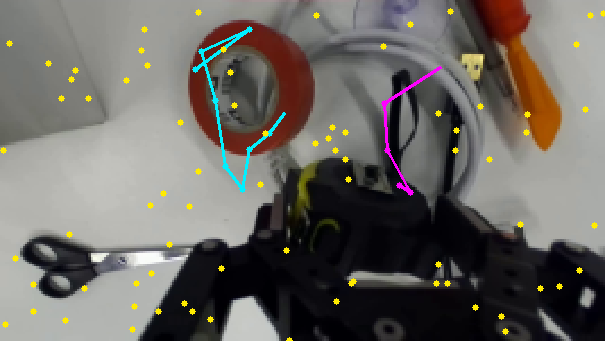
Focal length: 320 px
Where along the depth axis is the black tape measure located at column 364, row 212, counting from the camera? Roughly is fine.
Along the camera's viewing axis, the black tape measure located at column 364, row 212 is 14 cm out.
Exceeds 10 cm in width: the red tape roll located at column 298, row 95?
Nope
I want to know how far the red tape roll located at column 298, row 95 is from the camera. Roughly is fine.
From where the picture was taken, the red tape roll located at column 298, row 95 is about 15 cm away.
